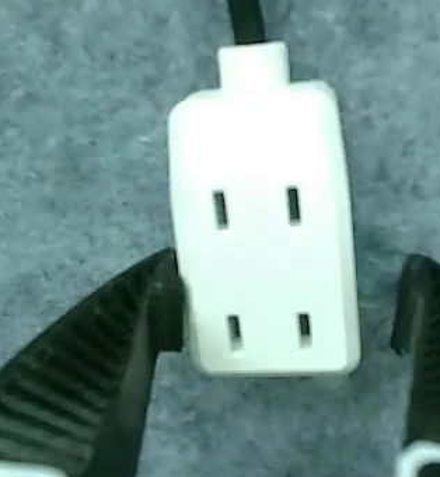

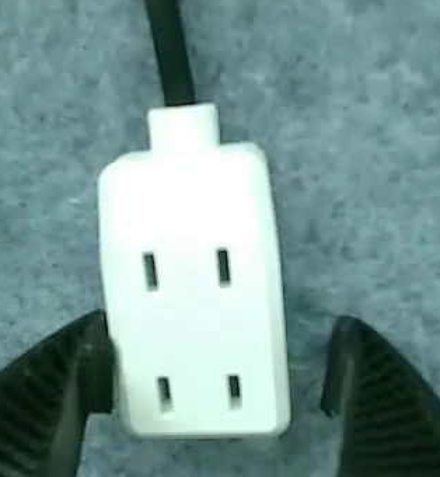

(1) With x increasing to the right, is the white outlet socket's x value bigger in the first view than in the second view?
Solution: Yes
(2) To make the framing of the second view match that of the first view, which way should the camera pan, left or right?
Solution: Left
